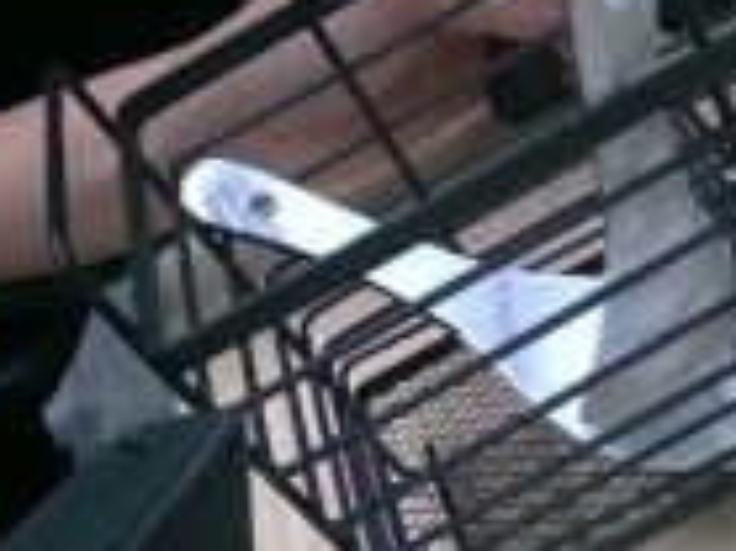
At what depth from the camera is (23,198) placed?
1.205 ft

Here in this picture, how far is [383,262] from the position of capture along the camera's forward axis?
17.5 centimetres

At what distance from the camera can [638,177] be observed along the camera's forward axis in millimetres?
179

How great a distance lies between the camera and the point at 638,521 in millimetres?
231

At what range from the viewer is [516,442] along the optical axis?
11.87 inches

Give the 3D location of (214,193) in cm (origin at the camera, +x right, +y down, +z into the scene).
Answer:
(-3.1, -1.7, 25.4)

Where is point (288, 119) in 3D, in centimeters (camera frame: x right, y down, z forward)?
(-2.1, -4.4, 34.4)

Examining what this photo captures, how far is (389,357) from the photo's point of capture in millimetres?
346

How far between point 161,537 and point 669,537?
20.6cm

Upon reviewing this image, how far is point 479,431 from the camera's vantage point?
0.30 metres

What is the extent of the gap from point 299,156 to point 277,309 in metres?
0.18

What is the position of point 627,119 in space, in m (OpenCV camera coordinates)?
(0.038, -0.023, 0.166)

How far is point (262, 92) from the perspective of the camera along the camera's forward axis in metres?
0.32

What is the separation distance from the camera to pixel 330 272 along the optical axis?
175 mm
